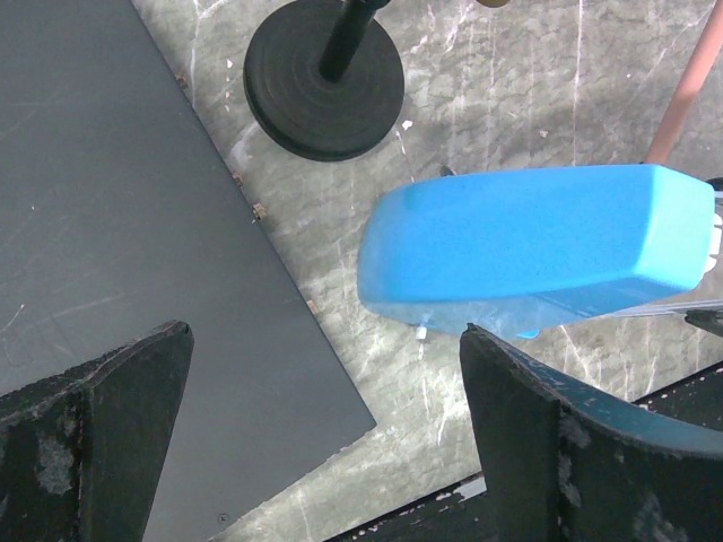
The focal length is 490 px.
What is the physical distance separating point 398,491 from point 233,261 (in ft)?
0.65

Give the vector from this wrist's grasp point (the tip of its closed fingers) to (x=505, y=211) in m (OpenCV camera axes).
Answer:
(0.074, -0.044, 0.065)

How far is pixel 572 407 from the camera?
84mm

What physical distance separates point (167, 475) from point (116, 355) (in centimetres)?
18.1

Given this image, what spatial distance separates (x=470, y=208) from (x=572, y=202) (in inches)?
2.20

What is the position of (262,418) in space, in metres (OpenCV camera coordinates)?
(-0.056, 0.083, 0.273)

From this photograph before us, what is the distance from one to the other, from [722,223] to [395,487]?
25.4 cm

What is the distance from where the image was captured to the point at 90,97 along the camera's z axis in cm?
25.6

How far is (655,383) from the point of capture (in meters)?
0.40

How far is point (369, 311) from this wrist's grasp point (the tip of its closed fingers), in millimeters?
190

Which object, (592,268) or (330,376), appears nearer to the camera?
(592,268)

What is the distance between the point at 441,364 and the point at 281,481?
0.452ft

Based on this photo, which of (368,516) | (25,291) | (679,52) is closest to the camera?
(25,291)

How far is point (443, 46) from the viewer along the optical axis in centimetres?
36.3

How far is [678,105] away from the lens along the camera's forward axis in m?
0.34

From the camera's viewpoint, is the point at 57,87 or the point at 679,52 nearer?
the point at 57,87

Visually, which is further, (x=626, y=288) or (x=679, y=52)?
(x=679, y=52)

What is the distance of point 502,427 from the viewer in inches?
4.39

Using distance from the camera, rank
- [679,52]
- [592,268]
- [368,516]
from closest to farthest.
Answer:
1. [592,268]
2. [368,516]
3. [679,52]

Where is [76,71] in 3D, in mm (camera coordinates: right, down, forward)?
(-153, -107, 255)

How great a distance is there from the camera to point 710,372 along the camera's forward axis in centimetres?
41.5

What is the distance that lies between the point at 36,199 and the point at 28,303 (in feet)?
0.18

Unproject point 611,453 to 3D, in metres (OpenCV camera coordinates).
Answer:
(0.034, 0.025, 0.067)

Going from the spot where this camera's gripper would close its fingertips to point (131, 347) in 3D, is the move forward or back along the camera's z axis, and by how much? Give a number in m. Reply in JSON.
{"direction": "back", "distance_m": 0.035}

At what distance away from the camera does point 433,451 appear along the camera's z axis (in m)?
0.35

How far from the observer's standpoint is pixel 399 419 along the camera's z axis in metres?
0.34

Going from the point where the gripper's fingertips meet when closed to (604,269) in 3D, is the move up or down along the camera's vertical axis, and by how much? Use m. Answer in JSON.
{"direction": "up", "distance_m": 0.019}
